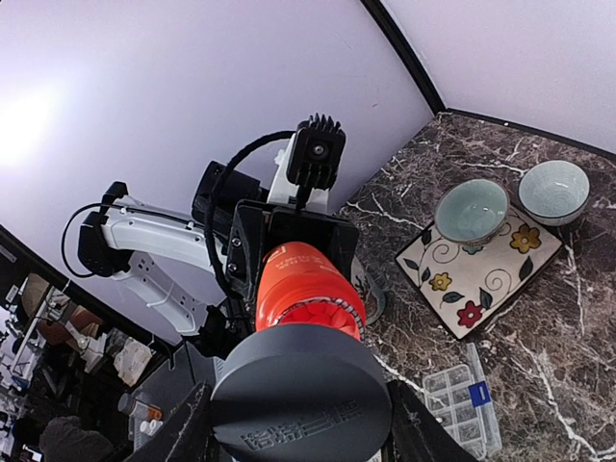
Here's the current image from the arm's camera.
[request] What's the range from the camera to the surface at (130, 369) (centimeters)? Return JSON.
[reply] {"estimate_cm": 90.1}
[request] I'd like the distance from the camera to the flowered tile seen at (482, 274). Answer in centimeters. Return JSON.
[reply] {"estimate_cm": 42.7}
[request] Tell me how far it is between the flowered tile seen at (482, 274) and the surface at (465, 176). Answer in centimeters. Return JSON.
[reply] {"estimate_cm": 23.2}
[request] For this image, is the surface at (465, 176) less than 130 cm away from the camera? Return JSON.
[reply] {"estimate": true}
